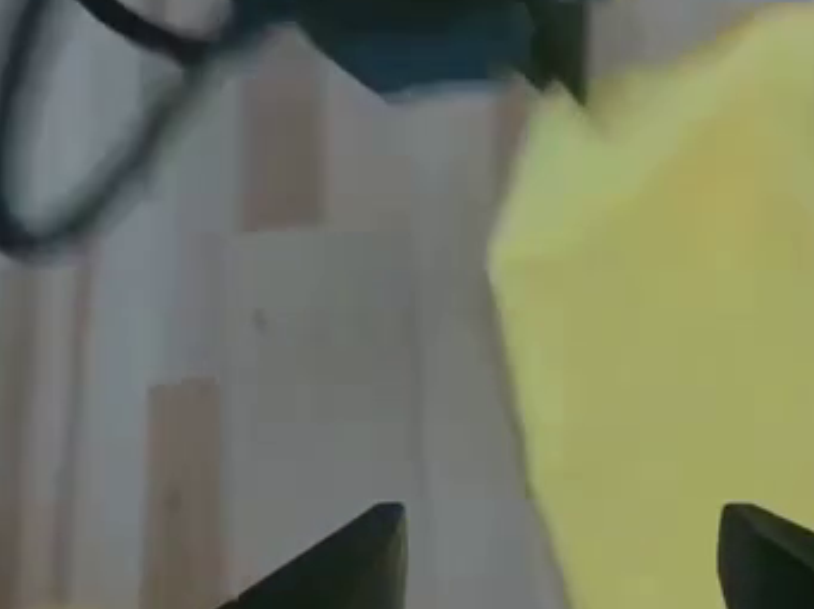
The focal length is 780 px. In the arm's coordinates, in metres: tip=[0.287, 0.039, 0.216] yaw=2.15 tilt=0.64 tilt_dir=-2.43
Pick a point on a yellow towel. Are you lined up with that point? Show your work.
Yellow towel: pixel (734, 378)
Going straight down, the gripper lands at: (570, 591)
Gap right in the image ≈ 0.075 m
Gap up in the image ≈ 0.093 m
Image right, in the arm's axes = (cos(yaw), sin(yaw)) = (cos(2.15), sin(2.15)) = (-0.547, 0.837)
Image up, in the arm's axes = (-sin(yaw), cos(yaw)) = (-0.837, -0.547)
Move = gap right * image right + gap up * image up = 0.075 * (-0.547, 0.837) + 0.093 * (-0.837, -0.547) = (-0.119, 0.012) m
Goal = tip + move = (0.287, 0.039) + (-0.119, 0.012) = (0.168, 0.051) m
Distance to move = sqrt((-0.119)^2 + 0.012^2) = 0.120 m
Lined up (within 0.02 m)? 0.120 >= 0.02, so no
